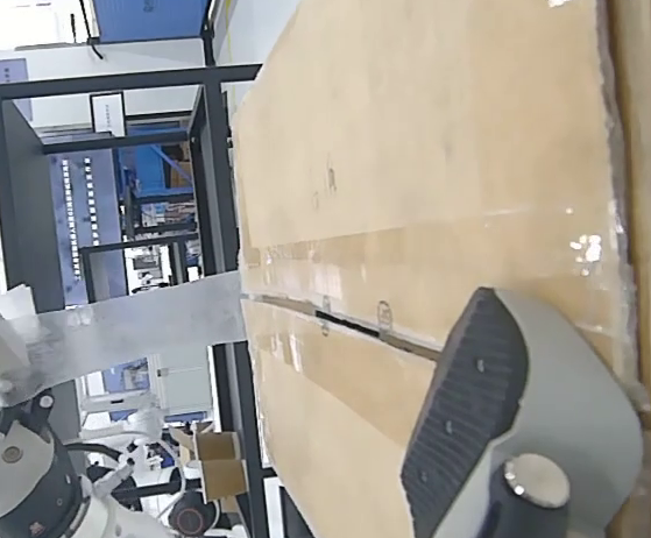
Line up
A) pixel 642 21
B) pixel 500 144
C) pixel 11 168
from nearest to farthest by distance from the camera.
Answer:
1. pixel 642 21
2. pixel 500 144
3. pixel 11 168

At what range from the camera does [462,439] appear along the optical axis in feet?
0.299

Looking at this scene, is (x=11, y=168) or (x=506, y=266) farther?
(x=11, y=168)

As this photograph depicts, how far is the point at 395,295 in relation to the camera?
15.7cm

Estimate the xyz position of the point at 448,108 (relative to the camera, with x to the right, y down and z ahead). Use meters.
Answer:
(0.024, -0.031, 0.117)

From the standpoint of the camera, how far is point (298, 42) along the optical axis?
20.5 cm

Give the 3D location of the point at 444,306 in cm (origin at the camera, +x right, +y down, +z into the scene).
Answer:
(2.6, 1.0, 13.3)

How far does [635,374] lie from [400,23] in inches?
3.48

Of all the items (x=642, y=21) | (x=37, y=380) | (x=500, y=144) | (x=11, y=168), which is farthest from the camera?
(x=11, y=168)

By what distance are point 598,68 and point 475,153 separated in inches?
1.15

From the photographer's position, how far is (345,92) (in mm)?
170

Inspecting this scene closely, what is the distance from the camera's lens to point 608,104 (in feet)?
0.277

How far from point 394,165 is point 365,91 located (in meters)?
0.025

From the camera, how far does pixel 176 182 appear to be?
131.69 inches

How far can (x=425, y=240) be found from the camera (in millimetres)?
136

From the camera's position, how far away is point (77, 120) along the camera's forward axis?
3.310 metres

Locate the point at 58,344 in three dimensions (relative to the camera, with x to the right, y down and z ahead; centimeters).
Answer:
(-15.4, 4.8, 30.8)

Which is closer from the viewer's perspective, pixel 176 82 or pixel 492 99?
pixel 492 99

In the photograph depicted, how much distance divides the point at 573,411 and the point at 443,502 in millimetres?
23

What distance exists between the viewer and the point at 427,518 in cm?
9.1

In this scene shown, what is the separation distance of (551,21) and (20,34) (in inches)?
236.10

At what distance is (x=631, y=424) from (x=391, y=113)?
0.283ft

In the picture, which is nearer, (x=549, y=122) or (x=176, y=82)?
(x=549, y=122)
